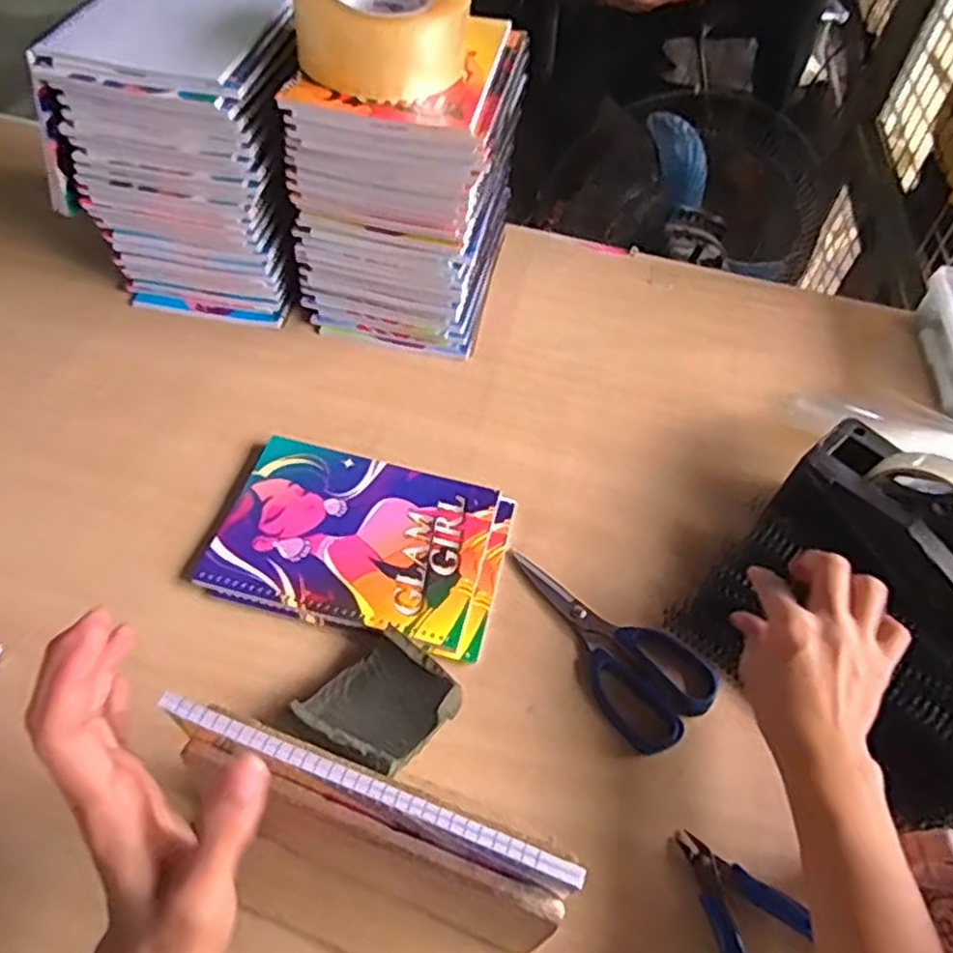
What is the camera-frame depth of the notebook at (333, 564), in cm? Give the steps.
Edge pixels: (220, 516), (496, 591)
Real span across the line of sight ≈ 22.0 cm
Apparent span = sqrt((496 - 220)^2 + (591 - 516)^2) = 286 px
Focal length ≈ 730 px
Depth = focal length * real span / apparent span = 730 * 22.0 / 286 = 56.2 cm
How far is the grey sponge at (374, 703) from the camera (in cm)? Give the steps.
Edge pixels: (332, 749), (429, 654)
Real span across the line of sight ≈ 8.6 cm
Apparent span = sqrt((429 - 332)^2 + (749 - 654)^2) = 136 px
Depth = focal length * real span / apparent span = 730 * 8.6 / 136 = 46.2 cm
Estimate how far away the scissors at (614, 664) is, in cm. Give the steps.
Edge pixels: (509, 555), (684, 724)
Real span across the line of sight ≈ 17.6 cm
Apparent span = sqrt((684 - 509)^2 + (724 - 555)^2) = 243 px
Depth = focal length * real span / apparent span = 730 * 17.6 / 243 = 52.9 cm
